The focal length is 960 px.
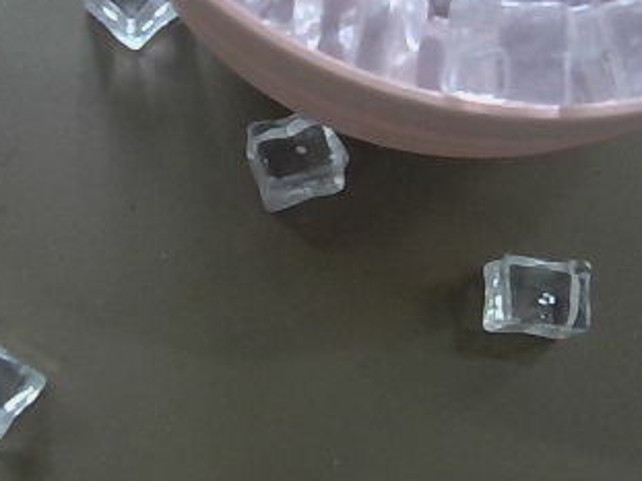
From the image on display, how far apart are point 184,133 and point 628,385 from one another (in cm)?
14.5

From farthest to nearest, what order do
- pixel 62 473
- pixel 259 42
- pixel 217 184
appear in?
pixel 217 184 > pixel 62 473 > pixel 259 42

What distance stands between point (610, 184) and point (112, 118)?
0.150 m

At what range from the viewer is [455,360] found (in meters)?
0.268

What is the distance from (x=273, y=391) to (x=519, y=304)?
7.2 cm

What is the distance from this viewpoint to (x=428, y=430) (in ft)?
0.856

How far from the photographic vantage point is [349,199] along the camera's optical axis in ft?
0.918

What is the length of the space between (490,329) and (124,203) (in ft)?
0.359

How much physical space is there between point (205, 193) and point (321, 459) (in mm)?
82

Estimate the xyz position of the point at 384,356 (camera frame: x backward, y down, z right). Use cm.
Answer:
(-26.6, 3.2, 1.8)

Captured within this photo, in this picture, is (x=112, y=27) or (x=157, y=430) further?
(x=112, y=27)

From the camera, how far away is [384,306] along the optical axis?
10.66 inches

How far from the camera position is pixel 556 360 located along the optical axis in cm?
27.0

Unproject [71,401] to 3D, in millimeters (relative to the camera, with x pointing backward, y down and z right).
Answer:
(-256, 43, -66)

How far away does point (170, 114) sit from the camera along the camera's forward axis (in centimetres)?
28.4

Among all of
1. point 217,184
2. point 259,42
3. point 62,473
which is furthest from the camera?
point 217,184

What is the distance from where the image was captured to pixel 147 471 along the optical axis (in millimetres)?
251

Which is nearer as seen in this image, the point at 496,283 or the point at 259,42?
the point at 259,42

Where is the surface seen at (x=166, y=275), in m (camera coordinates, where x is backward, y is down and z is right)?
(-0.269, 0.010, -0.043)

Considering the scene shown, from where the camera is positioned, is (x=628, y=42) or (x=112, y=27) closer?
(x=628, y=42)

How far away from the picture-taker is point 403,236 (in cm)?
27.8

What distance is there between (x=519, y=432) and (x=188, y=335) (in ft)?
0.306

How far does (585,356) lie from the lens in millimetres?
272
